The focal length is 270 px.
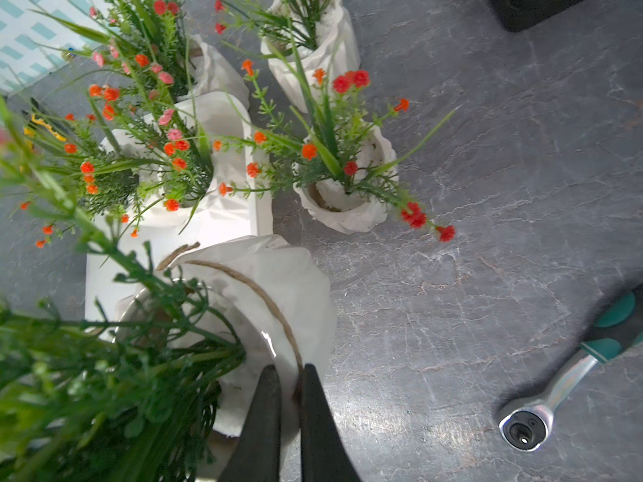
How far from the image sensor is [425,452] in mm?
260

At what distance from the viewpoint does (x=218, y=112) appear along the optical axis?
274 mm

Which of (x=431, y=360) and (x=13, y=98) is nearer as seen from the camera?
(x=431, y=360)

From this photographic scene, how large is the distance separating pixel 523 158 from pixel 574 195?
0.047m

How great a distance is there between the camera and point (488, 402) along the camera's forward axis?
0.251 meters

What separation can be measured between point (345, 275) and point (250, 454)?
0.238 m

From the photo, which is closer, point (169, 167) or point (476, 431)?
point (169, 167)

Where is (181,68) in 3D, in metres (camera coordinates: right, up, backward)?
(-0.150, 0.171, -0.269)

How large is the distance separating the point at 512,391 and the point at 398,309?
104 mm

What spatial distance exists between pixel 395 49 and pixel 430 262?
0.707 ft

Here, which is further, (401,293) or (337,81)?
(401,293)

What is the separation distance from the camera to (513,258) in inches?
10.03

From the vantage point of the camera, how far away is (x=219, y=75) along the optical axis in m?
0.293

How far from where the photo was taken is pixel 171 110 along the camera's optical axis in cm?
19.9

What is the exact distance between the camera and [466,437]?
0.828ft

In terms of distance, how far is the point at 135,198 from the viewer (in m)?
0.258

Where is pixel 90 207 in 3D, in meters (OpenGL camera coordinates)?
(-0.228, 0.031, -0.240)
